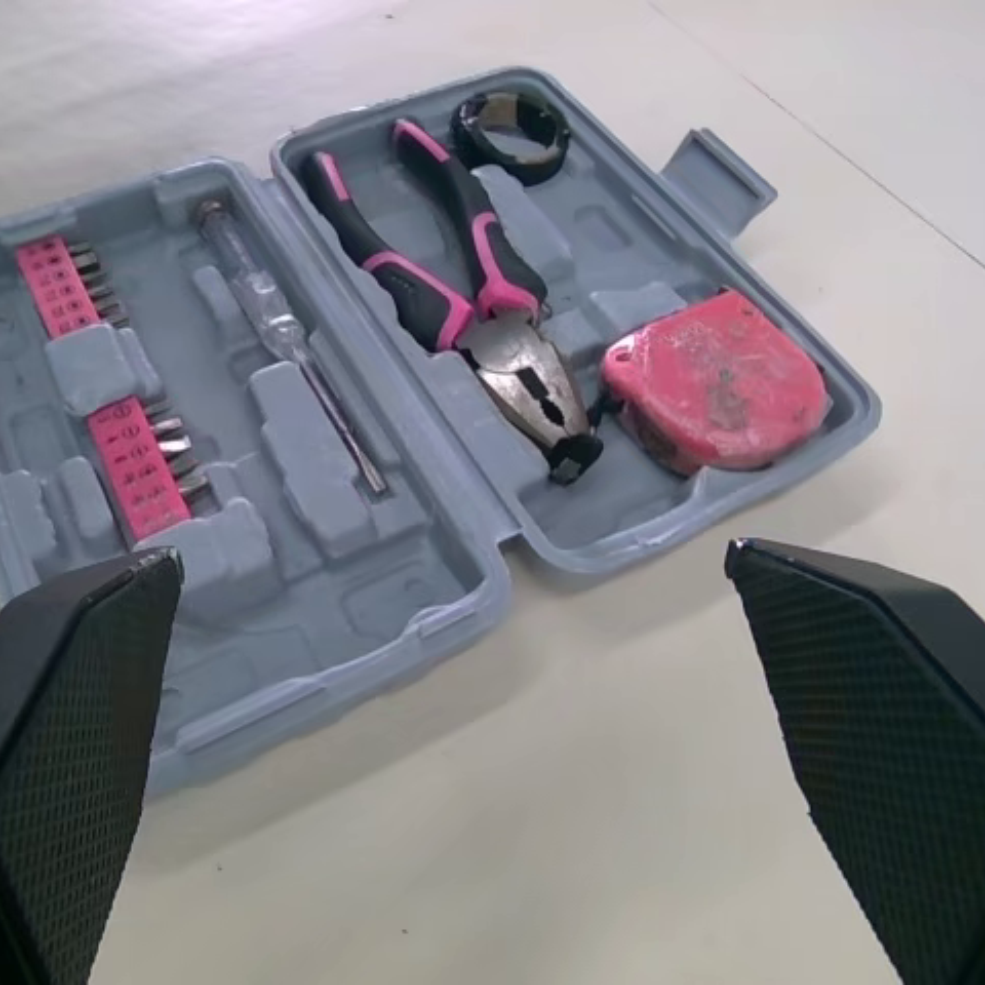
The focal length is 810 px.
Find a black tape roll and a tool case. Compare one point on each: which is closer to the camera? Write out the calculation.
Black tape roll: at (487, 113), depth ≈ 31.7 cm
Tool case: at (327, 589), depth ≈ 21.7 cm
Comparison: 21.7 < 31.7
Closer: tool case
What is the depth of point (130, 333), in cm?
25.6
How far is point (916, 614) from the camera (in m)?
0.070
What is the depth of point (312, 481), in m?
0.228
